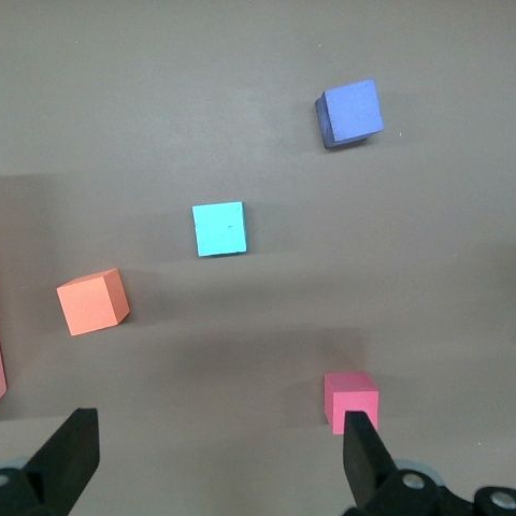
Depth reading at the orange block near <94, 303>?
Answer:
50.3 centimeters
Depth reading at the free block near <349, 391>?
Answer:
53.3 centimeters
Should the end effector go left or right so it's aligned with the orange block near <94, 303>?
Answer:
left
Which way to the free block near <349, 391> from the tool tip, left or right?
Answer:
right
